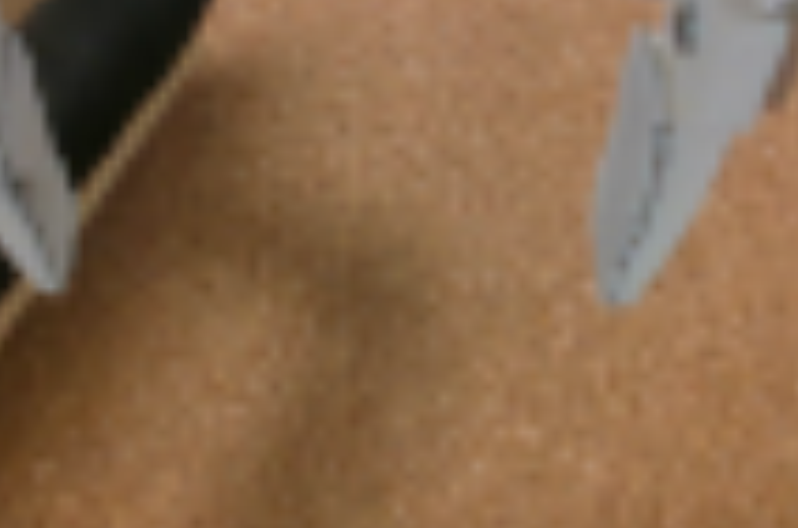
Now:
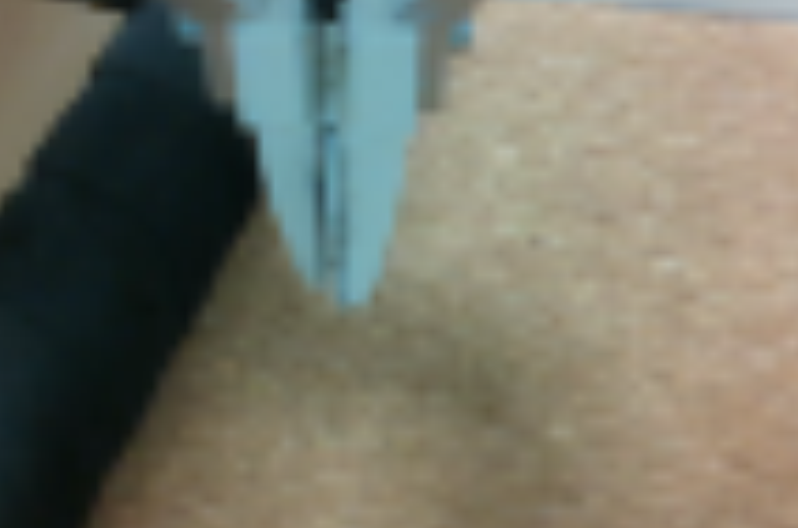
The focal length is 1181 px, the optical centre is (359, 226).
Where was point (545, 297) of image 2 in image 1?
hidden
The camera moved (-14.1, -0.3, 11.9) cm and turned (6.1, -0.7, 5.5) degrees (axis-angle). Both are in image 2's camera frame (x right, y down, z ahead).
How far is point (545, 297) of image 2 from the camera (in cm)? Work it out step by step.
In image 1: hidden, so can't triangulate
Depth ≈ 33.0 cm
